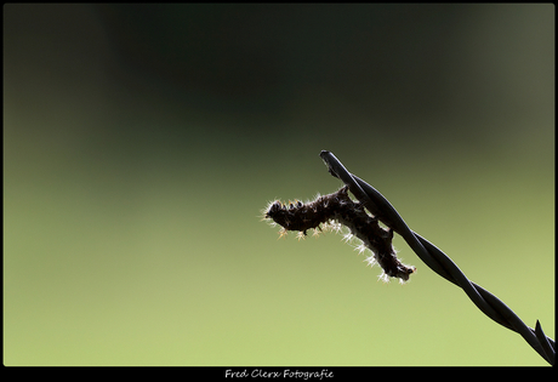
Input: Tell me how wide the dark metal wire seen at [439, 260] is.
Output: 0.4 centimetres
